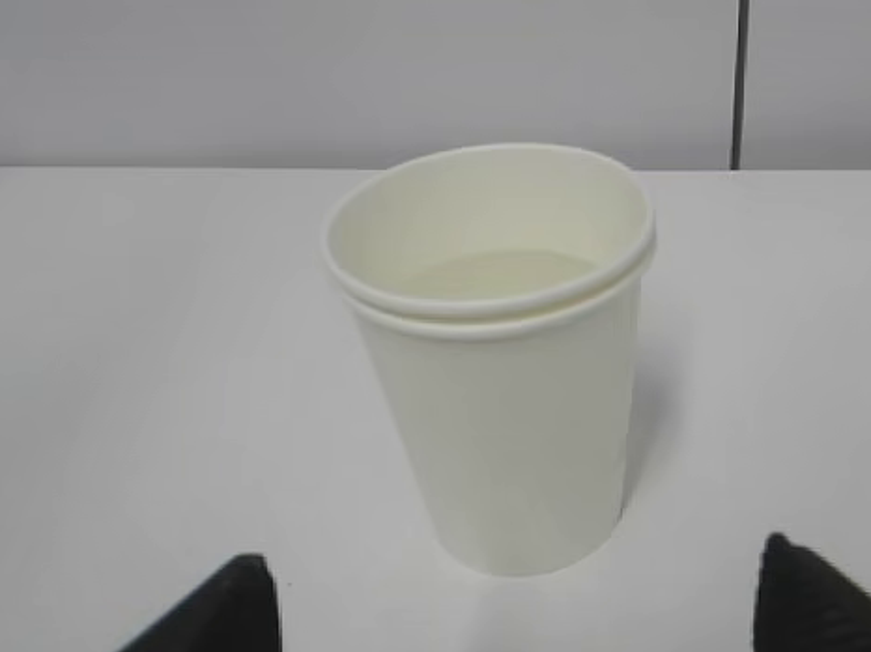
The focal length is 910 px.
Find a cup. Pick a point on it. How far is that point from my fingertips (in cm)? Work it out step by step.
Where the fingertips would meet: at (516, 606), depth ~ 12.1 cm
Cup: at (486, 266), depth ~ 23.5 cm
Ahead = object depth - fingertip depth = 23.5 - 12.1 = 11.4 cm
Right of the fingertips ~ -0.9 cm
Down from the fingertips ~ -6.4 cm
Straight-line distance = sqrt(ahead**2 + right**2 + down**2) = sqrt(11.4**2 + (-0.9)**2 + (-6.4)**2) = 13.1 cm
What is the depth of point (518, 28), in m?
0.402
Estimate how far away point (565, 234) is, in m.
0.230
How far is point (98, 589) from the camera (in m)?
0.251
